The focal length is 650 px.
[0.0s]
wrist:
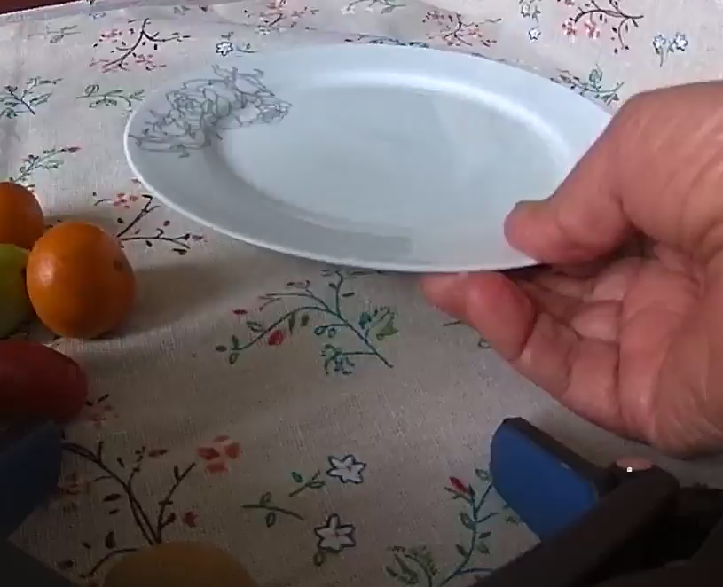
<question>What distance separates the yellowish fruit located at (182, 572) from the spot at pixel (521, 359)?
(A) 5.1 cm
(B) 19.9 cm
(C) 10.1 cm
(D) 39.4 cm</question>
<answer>C</answer>
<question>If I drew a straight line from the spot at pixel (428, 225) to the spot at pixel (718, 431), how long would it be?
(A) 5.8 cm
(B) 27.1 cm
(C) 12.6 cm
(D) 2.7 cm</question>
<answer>C</answer>
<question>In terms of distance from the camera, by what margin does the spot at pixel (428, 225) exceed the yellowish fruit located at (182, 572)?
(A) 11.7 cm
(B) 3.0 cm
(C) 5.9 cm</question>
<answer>A</answer>
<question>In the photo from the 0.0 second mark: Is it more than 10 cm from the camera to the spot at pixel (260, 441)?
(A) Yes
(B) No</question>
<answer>A</answer>
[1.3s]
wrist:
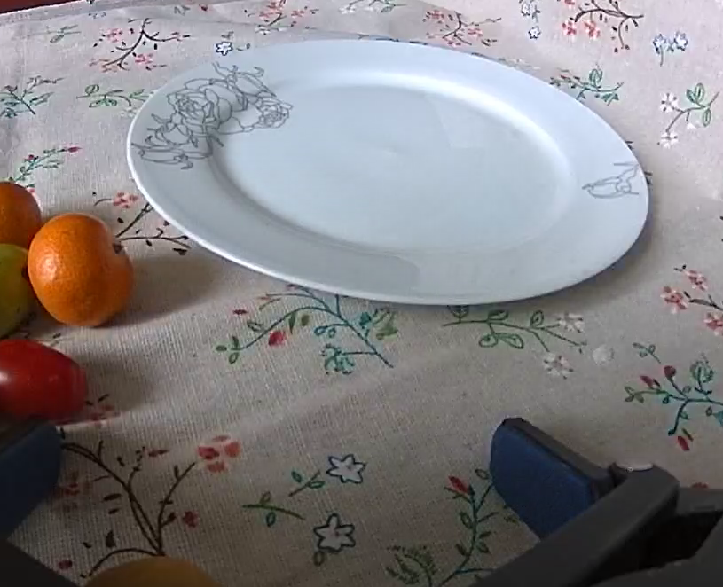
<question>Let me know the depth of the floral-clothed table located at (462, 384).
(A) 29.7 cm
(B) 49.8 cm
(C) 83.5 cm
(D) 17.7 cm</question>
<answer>D</answer>
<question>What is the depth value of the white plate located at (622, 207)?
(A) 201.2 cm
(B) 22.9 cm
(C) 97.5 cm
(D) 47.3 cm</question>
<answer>B</answer>
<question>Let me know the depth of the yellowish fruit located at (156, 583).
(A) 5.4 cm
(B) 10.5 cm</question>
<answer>B</answer>
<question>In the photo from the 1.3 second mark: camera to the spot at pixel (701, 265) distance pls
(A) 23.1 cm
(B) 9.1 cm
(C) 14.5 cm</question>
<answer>A</answer>
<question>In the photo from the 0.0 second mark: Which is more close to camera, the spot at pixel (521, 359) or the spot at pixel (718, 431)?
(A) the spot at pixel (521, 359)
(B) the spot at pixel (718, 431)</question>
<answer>B</answer>
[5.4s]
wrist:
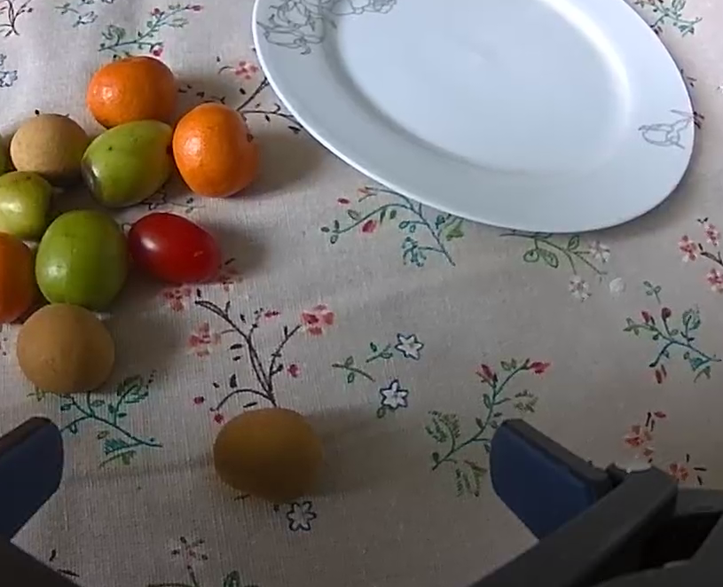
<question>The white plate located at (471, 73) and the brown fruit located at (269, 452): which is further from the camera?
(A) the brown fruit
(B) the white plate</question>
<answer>B</answer>
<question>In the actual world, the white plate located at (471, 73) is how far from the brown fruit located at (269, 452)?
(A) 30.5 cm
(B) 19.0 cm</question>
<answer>B</answer>
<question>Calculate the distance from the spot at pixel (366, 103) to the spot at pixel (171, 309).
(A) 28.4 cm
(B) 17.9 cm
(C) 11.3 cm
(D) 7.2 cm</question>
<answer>C</answer>
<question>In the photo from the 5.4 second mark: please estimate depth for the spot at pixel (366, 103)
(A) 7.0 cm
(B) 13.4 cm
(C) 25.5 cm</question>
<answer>C</answer>
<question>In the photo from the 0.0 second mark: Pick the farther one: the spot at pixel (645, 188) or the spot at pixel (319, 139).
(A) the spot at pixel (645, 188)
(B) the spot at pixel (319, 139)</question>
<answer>B</answer>
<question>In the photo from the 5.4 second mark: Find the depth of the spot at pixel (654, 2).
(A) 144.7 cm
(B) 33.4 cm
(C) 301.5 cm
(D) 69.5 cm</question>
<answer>B</answer>
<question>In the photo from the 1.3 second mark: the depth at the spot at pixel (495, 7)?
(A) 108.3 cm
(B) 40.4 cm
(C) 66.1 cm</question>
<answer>B</answer>
